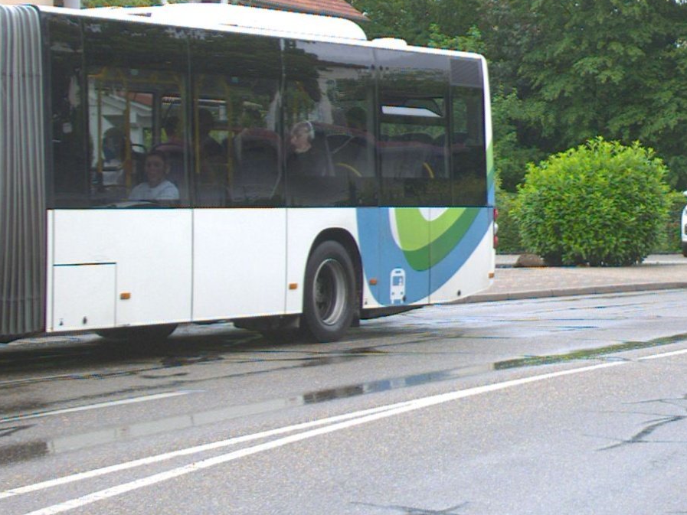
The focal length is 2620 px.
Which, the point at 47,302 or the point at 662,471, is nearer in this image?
the point at 662,471

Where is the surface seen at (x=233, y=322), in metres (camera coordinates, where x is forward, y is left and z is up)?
(21.86, 0.91, -0.54)

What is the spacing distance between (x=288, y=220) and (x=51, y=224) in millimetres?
3309

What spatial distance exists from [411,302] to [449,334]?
2.97ft

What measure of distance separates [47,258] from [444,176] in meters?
6.55

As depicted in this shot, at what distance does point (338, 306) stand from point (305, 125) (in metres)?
3.99

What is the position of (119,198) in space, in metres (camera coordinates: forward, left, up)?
(20.35, 1.73, 0.45)

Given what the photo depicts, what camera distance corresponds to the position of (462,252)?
25.3m

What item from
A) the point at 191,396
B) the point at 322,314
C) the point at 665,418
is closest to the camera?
the point at 665,418

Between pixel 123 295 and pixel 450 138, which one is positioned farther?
pixel 450 138

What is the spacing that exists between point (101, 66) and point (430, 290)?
5490 mm

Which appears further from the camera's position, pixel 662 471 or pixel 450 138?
pixel 450 138

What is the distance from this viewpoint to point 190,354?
73.2 ft

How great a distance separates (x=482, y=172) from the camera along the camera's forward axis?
84.6ft

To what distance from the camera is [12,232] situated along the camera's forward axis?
19244 mm

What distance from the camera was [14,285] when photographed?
19338 millimetres

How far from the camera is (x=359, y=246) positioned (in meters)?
23.9

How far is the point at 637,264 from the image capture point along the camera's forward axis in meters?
39.3

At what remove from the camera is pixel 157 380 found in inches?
759

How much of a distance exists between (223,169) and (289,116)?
2.24m

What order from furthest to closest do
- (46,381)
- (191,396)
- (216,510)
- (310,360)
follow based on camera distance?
(310,360), (46,381), (191,396), (216,510)

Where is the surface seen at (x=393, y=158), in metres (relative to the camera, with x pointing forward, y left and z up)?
(24.73, -0.47, 0.93)

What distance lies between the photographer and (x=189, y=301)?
21.3 meters
